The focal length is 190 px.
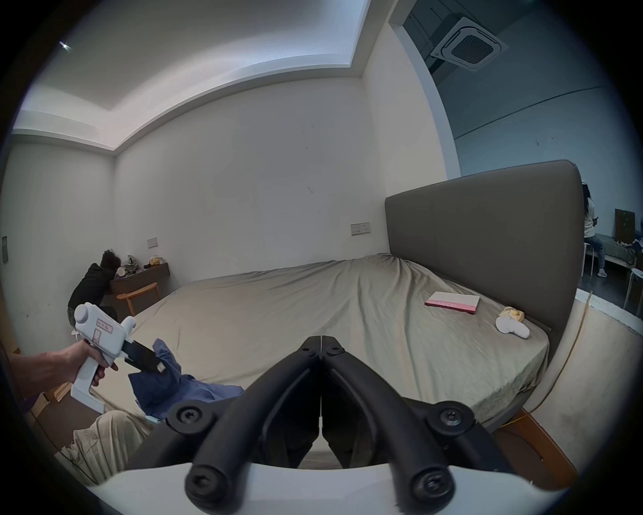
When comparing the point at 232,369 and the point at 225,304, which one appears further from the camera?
the point at 225,304

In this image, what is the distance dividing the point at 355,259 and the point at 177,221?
5.797 ft

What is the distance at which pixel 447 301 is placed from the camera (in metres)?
0.642

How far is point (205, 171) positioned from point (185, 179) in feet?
0.797

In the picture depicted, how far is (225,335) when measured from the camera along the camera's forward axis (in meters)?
0.659

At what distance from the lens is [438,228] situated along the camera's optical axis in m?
0.879

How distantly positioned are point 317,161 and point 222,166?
2.869 ft

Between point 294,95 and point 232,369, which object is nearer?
point 232,369

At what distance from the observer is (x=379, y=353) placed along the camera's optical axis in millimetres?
478

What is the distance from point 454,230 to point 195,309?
4.747 feet

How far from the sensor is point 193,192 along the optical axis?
4.890 ft

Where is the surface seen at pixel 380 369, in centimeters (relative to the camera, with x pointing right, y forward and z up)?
(15.0, 41.6, -28.5)

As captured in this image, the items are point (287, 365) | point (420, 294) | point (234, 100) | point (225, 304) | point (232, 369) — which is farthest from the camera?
point (234, 100)

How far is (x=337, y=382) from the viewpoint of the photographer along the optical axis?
72 mm

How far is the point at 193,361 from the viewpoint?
49.0cm

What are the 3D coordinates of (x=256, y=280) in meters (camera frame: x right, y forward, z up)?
(-0.498, 1.385, -0.176)

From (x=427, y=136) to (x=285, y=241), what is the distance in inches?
52.42

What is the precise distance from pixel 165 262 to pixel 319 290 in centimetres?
175.3

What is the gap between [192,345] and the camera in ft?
1.929

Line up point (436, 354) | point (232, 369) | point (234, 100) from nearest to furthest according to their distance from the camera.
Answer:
point (436, 354), point (232, 369), point (234, 100)

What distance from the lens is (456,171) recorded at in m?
0.783

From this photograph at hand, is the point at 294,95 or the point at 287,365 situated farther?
the point at 294,95

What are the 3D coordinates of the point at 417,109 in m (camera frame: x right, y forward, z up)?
(0.573, 0.818, 0.893)
